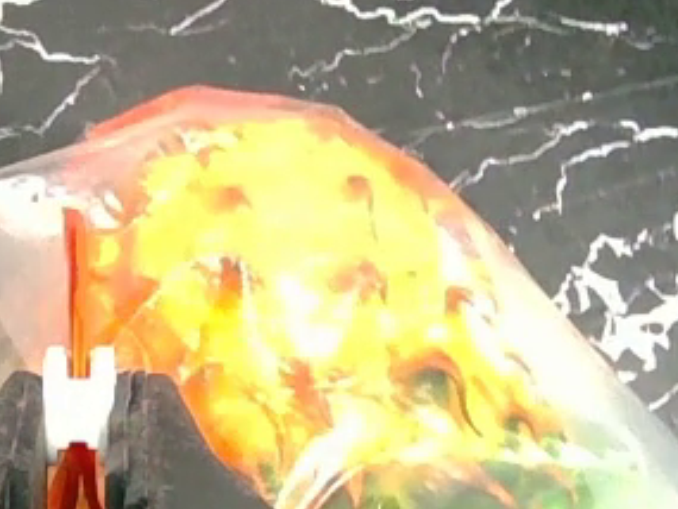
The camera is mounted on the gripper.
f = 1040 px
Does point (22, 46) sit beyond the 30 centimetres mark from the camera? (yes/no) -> yes
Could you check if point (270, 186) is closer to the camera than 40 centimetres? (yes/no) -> yes
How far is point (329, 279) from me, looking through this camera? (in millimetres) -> 183 millimetres
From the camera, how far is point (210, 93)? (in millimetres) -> 399 millimetres
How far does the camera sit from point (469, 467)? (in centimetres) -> 17.3 centimetres
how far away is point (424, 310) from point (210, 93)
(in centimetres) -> 23.5 centimetres
